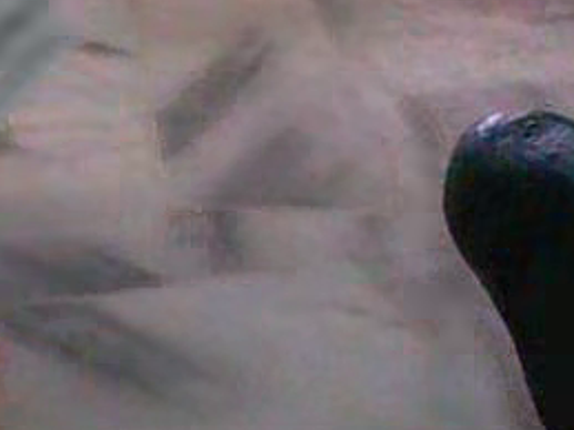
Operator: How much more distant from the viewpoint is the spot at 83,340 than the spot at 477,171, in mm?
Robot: 935 mm
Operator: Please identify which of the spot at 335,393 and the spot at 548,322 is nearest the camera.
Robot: the spot at 548,322
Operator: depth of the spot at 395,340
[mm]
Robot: 1063 mm
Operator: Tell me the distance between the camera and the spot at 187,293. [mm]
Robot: 1095 mm
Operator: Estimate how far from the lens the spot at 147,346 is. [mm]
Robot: 1035 mm
